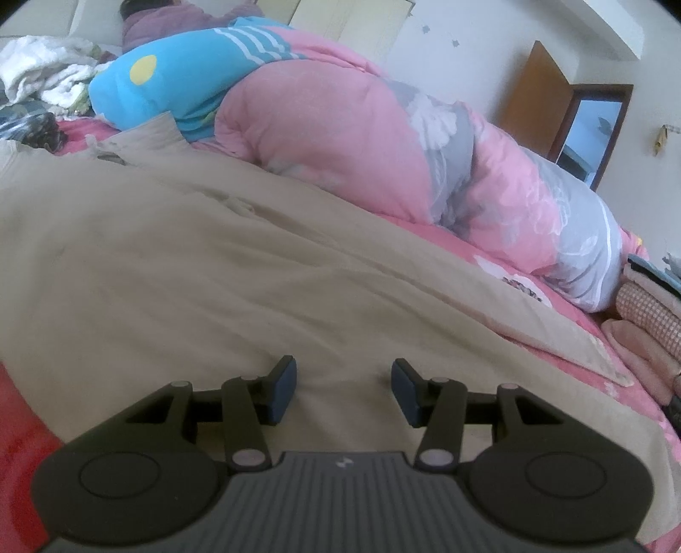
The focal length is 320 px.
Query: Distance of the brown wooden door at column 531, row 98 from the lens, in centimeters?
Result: It's about 180.5 cm away.
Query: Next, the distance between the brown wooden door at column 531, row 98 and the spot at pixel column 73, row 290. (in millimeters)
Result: Looks like 2777 mm.
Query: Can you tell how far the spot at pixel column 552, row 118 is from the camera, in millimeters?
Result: I'd estimate 1957 mm.
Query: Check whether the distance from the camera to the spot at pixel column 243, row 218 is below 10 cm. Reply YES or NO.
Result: NO
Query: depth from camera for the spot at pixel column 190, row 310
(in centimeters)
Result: I'd say 15.7 cm.
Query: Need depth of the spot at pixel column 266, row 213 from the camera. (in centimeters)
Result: Roughly 27.5 cm from the viewpoint.
